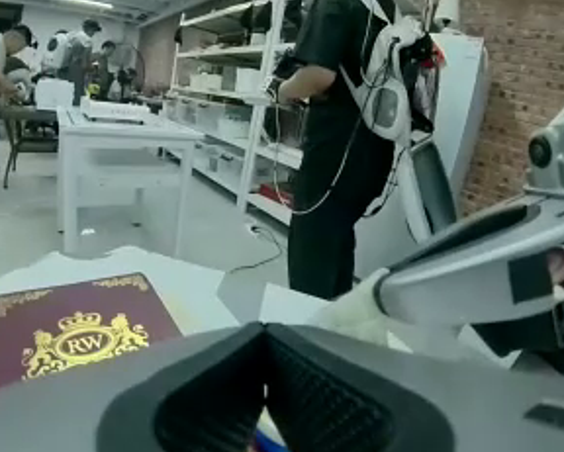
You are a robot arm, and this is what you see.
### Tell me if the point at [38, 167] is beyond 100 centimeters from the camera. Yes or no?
yes

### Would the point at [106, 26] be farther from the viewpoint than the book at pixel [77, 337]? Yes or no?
yes

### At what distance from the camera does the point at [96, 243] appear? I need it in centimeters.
roughly 163.9 centimeters

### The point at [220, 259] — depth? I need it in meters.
roughly 1.842 meters

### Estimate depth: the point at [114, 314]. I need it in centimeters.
roughly 23.0 centimeters

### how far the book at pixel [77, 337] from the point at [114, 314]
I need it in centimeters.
roughly 3.9 centimeters

